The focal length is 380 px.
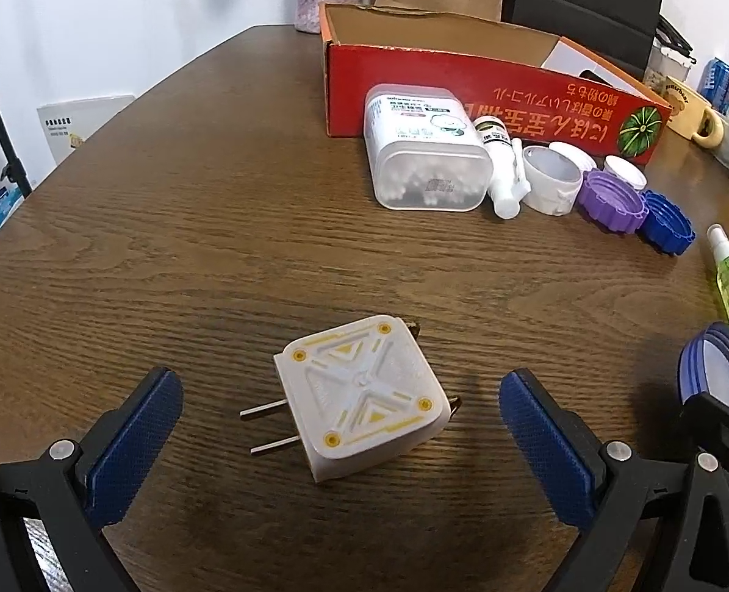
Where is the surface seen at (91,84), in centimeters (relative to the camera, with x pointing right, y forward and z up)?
(-66.3, 62.3, 50.0)

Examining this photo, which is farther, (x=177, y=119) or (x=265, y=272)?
(x=177, y=119)

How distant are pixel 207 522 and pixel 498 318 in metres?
0.142

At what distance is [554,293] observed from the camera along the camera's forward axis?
0.173m

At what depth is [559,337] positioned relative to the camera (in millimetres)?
157

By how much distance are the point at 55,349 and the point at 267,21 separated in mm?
660

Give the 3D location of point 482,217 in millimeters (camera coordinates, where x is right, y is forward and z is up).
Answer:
(68, 204, 44)

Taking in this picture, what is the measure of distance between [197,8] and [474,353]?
75.8cm

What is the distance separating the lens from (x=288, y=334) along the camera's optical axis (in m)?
0.150

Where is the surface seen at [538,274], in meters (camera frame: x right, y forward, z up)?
(0.091, 0.180, 0.009)

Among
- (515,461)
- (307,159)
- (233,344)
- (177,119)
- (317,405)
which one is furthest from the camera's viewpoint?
(177,119)

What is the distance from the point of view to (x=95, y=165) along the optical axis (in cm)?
22.0

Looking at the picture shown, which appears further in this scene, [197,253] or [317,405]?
[197,253]

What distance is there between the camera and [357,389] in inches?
4.08

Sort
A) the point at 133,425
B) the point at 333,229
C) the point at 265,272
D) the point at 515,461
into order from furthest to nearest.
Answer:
the point at 333,229 > the point at 265,272 > the point at 515,461 > the point at 133,425

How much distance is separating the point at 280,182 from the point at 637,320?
0.220 meters

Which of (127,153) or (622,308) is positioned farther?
(127,153)

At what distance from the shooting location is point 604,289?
0.177 meters

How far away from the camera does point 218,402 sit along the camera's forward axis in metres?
0.129

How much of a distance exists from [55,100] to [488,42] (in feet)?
3.444

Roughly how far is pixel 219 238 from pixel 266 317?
5.7 centimetres

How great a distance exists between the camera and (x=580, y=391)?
140 mm

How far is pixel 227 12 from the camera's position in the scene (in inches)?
20.30
